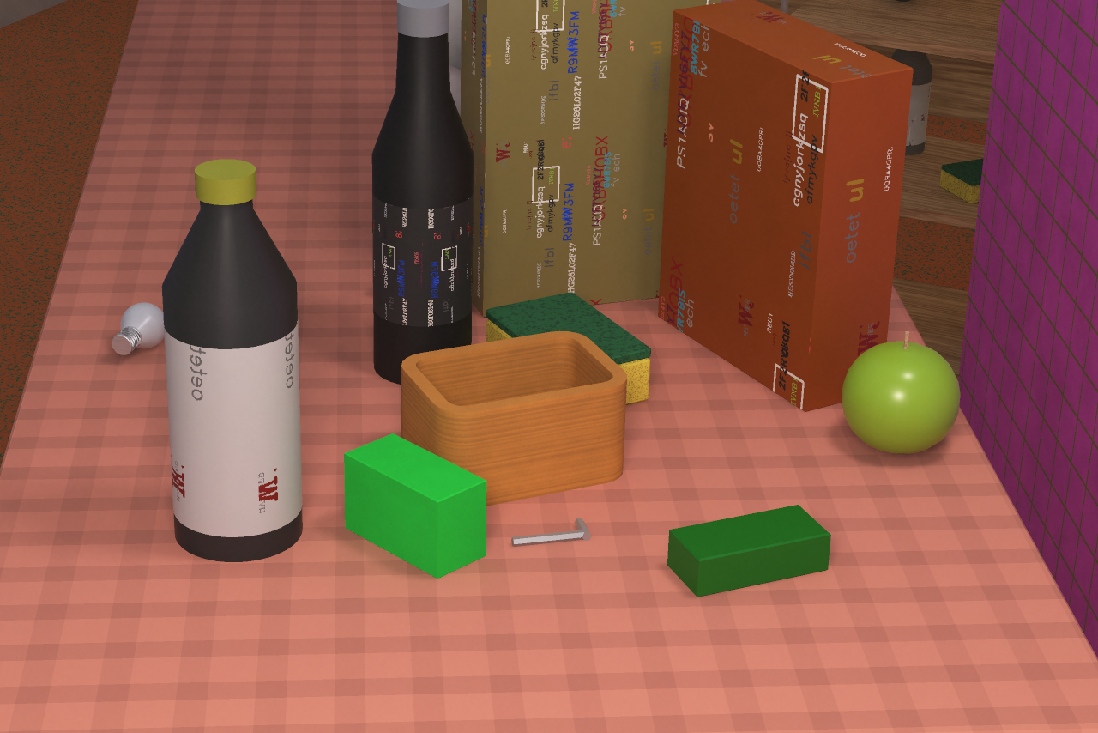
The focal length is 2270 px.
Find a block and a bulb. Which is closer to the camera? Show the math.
Block: pixel (415, 505), depth ≈ 116.0 cm
Bulb: pixel (139, 329), depth ≈ 138.8 cm
Depths: 116.0 < 138.8
Answer: block
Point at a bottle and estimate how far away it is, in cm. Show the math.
Pixel: (232, 378)
Edges: (223, 159), (241, 562)
Size in the image = √((241 − 223)² + (562 − 159)²) = 403 px
Physical size ≈ 21.0 cm
Depth = focal length × physical size / size in the image = 2270 × 21.0 / 403 = 118.3 cm
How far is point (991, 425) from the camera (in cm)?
240.8
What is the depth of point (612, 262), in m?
1.478
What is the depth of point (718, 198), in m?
1.384
